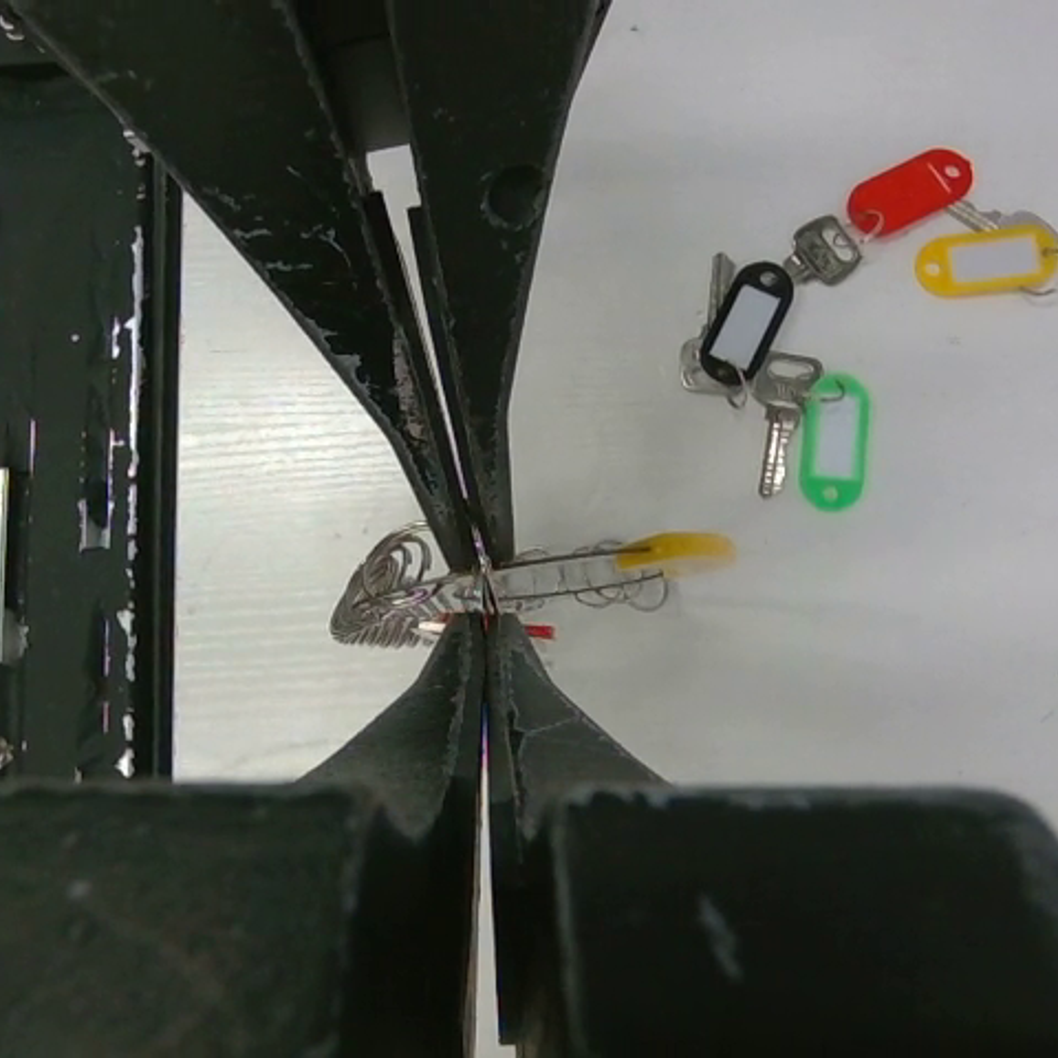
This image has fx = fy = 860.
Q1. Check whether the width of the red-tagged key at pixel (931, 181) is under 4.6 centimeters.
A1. Yep

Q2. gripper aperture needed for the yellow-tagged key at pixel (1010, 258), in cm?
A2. That'd be about 2.2 centimeters.

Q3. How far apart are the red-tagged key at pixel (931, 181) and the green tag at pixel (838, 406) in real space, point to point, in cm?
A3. They're about 9.0 centimeters apart.

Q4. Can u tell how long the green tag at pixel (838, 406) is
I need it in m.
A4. Around 0.048 meters long.

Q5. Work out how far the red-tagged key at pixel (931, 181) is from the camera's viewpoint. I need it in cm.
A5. It's about 30.7 centimeters away.

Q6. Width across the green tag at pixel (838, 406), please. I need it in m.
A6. Just about 0.023 meters.

